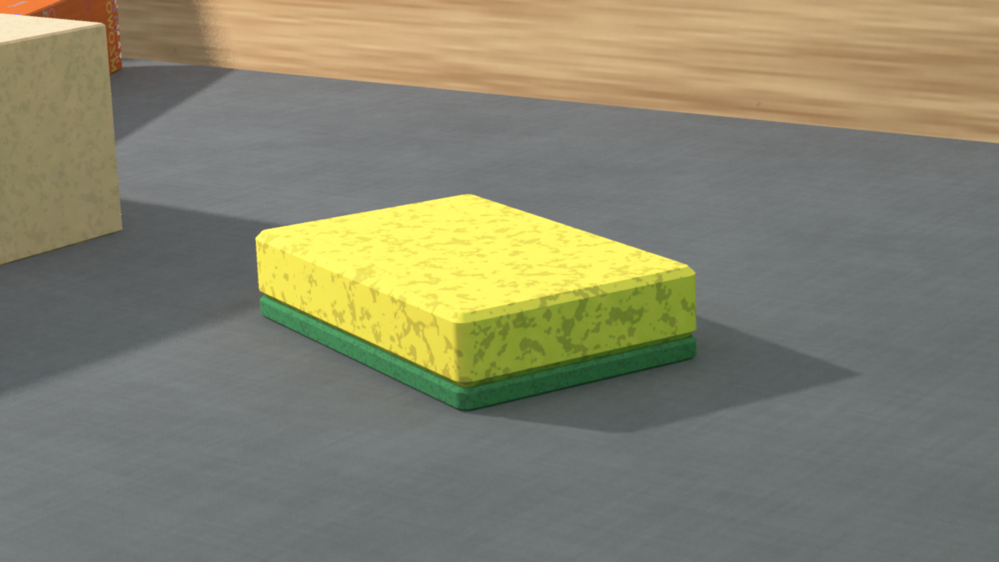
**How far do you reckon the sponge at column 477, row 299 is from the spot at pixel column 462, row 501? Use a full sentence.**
The straight-line distance between the sponge at column 477, row 299 and the spot at pixel column 462, row 501 is 7.9 centimeters.

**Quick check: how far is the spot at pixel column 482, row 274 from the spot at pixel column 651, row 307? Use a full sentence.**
Measured in 3D, the distance from the spot at pixel column 482, row 274 to the spot at pixel column 651, row 307 is 4.5 centimeters.

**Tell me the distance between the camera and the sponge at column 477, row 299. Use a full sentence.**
Along the camera's viewing axis, the sponge at column 477, row 299 is 56.1 centimeters out.

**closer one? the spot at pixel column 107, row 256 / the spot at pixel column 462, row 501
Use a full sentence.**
Between the spot at pixel column 107, row 256 and the spot at pixel column 462, row 501, the one more in the foreground is the spot at pixel column 462, row 501.

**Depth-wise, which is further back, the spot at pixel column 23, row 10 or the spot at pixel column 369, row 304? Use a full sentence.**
Of the two, the spot at pixel column 23, row 10 and the spot at pixel column 369, row 304, the farther is the spot at pixel column 23, row 10.

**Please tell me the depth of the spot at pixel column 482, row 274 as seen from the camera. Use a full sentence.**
The spot at pixel column 482, row 274 appears at a camera distance of 58.3 centimeters.

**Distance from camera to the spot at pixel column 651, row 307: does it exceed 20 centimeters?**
yes

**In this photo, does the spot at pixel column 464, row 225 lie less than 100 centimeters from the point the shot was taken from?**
yes

